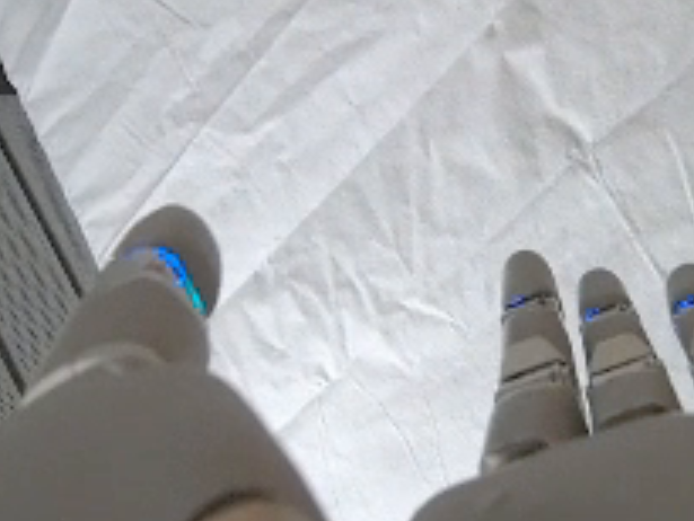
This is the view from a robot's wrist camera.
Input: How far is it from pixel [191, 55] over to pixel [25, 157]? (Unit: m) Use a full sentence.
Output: The segment joining pixel [191, 55] and pixel [25, 157] has a length of 1.212 m.
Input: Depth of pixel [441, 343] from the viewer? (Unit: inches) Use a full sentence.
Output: Pixel [441, 343] lies at roughly 23.0 in from the camera.
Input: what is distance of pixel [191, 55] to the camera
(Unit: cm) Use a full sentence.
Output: The distance from the camera to pixel [191, 55] is 69.6 cm.
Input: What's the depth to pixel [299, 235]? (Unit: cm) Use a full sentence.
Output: The distance from the camera to pixel [299, 235] is 66.0 cm.
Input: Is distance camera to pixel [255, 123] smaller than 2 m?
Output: Yep
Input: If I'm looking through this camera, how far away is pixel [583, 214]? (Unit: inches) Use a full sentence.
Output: Pixel [583, 214] sits 19.9 in from the camera.
